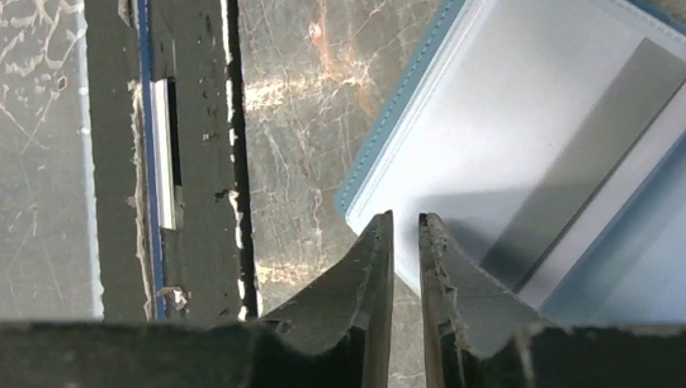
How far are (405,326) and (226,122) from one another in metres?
0.114

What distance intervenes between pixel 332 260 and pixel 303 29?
0.278ft

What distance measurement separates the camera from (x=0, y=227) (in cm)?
39.8

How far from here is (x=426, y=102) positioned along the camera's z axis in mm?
145

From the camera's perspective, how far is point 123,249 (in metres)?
0.290

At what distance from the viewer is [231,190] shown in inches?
9.23

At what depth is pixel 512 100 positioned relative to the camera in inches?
5.10

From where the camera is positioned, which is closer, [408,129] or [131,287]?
[408,129]

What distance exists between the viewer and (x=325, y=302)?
0.088 m

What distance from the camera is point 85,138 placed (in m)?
0.312

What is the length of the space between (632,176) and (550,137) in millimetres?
20

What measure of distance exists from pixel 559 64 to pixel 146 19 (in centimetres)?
21.2

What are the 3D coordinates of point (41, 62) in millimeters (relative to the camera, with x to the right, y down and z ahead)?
(-177, -79, 344)

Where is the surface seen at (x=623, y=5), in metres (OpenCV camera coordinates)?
(0.063, -0.042, 0.113)

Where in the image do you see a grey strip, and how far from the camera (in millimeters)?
(601,155), 119 millimeters

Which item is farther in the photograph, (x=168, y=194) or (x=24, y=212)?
(x=24, y=212)

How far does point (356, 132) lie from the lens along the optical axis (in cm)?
18.8
